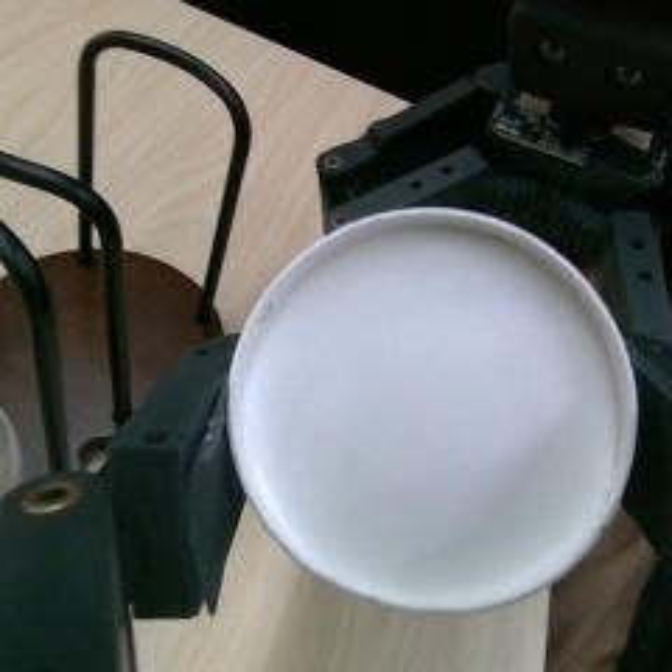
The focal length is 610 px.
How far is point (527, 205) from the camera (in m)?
0.17
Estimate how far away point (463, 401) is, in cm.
7.8
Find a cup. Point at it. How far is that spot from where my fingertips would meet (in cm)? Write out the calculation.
Where the fingertips would meet: pixel (422, 376), depth ~ 11.4 cm
Cup: pixel (432, 399), depth ~ 7.8 cm
Ahead = object depth - fingertip depth = 7.8 - 11.4 = -3.6 cm
Right of the fingertips ~ -0.2 cm
Down from the fingertips ~ 0.1 cm
Straight-line distance = sqrt(ahead**2 + right**2 + down**2) = sqrt((-3.6)**2 + (-0.2)**2 + 0.1**2) = 3.6 cm
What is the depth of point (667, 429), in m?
0.07
